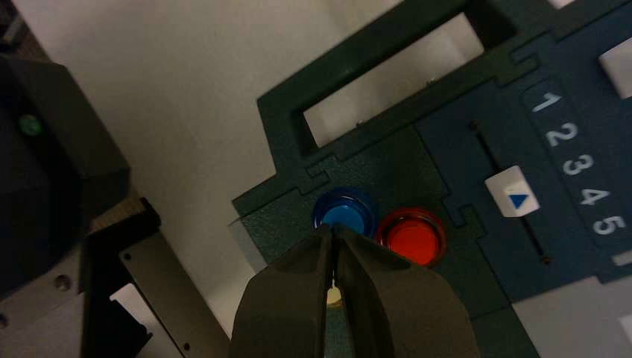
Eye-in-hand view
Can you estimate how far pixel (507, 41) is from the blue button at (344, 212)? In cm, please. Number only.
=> 10.0
